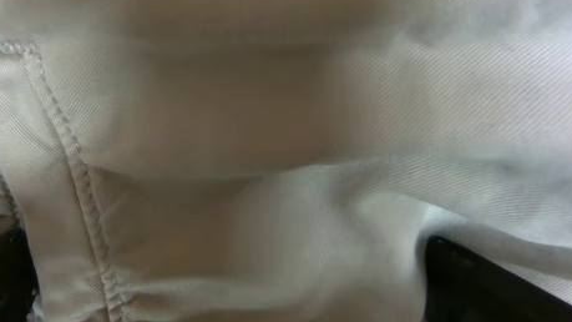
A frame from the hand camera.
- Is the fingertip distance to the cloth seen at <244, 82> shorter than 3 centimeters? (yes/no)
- No.
